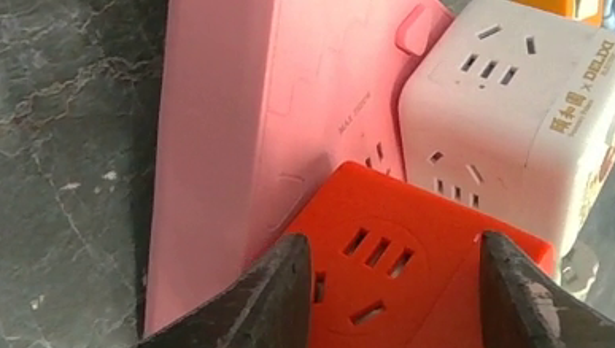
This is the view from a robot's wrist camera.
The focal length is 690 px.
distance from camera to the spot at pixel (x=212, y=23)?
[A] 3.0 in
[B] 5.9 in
[B] 5.9 in
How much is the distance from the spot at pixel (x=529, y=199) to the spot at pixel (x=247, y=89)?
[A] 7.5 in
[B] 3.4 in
[B] 3.4 in
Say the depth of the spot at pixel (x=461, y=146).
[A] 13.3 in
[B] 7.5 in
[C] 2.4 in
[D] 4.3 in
[B] 7.5 in
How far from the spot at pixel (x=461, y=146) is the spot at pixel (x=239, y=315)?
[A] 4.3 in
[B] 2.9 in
[A] 4.3 in
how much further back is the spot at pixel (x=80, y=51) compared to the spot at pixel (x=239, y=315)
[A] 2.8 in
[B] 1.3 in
[A] 2.8 in
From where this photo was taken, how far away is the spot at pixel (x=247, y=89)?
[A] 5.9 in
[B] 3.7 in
[A] 5.9 in
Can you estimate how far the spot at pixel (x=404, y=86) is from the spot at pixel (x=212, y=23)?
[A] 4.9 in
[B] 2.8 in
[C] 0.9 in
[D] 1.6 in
[B] 2.8 in
